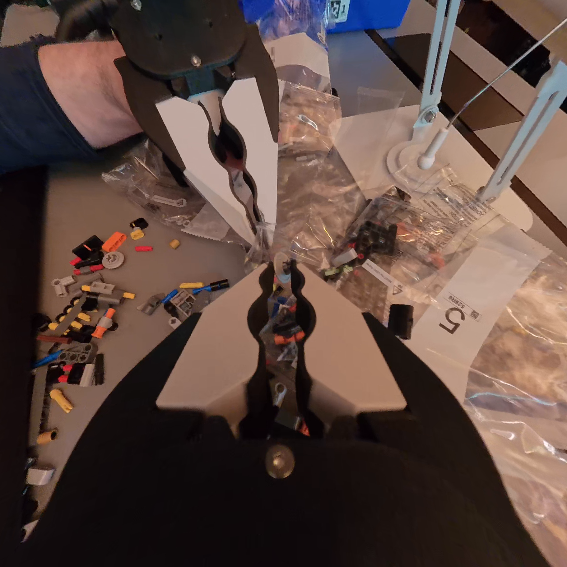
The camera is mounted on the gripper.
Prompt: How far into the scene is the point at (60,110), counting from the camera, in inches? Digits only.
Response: 8.4

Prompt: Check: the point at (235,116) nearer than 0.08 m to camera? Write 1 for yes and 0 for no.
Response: 0

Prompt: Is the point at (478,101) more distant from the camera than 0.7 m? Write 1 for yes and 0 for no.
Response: 0

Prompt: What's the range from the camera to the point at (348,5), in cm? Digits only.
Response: 40.9

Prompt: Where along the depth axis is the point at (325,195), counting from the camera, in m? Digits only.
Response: 0.264

